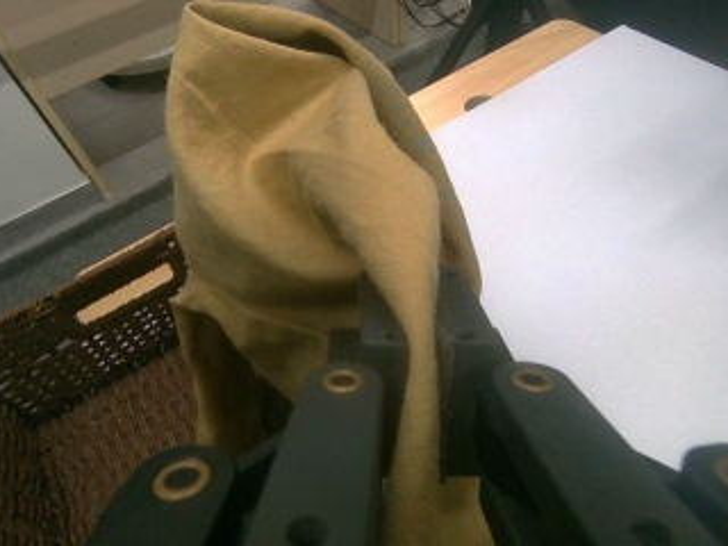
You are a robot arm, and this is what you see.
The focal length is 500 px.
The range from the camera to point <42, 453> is 39.2 cm.
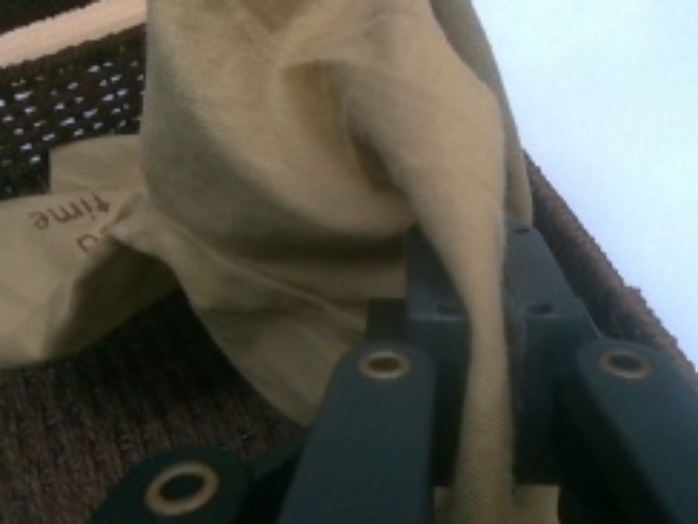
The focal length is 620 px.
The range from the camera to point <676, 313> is 30.5 cm.
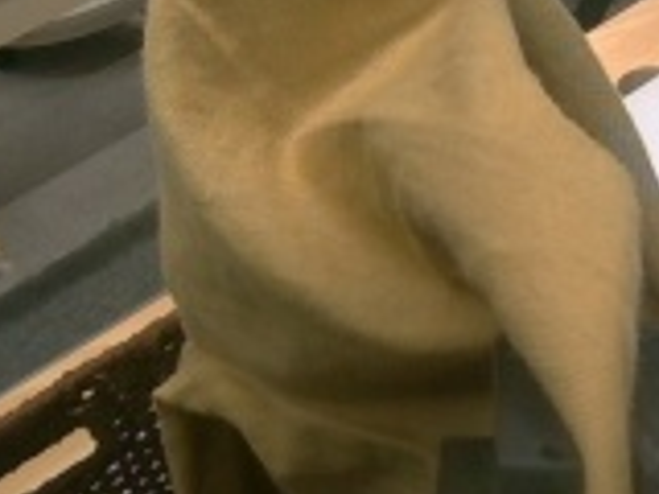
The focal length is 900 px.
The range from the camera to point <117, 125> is 178.0 cm.
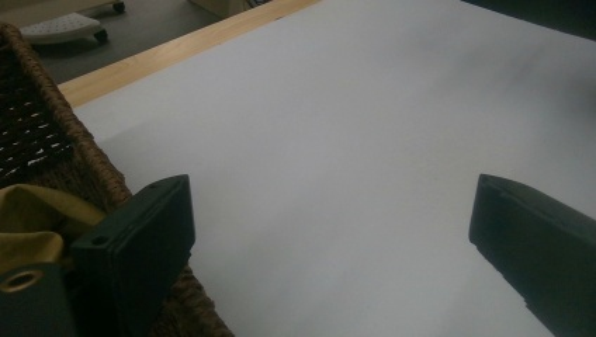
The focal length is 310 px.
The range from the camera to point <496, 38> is 44.7 cm.
